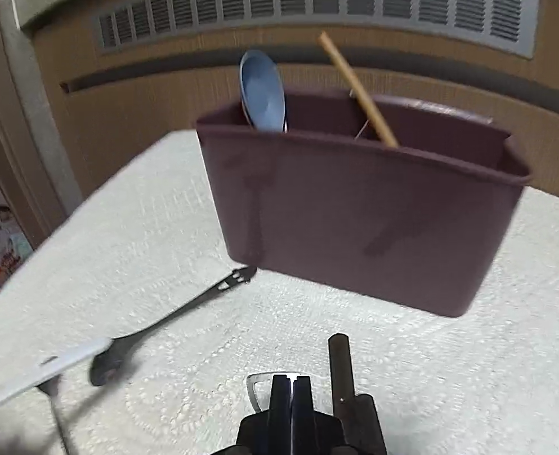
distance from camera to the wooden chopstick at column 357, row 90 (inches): 8
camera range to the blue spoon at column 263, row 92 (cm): 22
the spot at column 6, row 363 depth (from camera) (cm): 19
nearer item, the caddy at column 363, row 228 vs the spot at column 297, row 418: spot at column 297, row 418
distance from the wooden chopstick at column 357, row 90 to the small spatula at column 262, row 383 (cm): 19
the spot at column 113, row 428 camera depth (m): 0.15
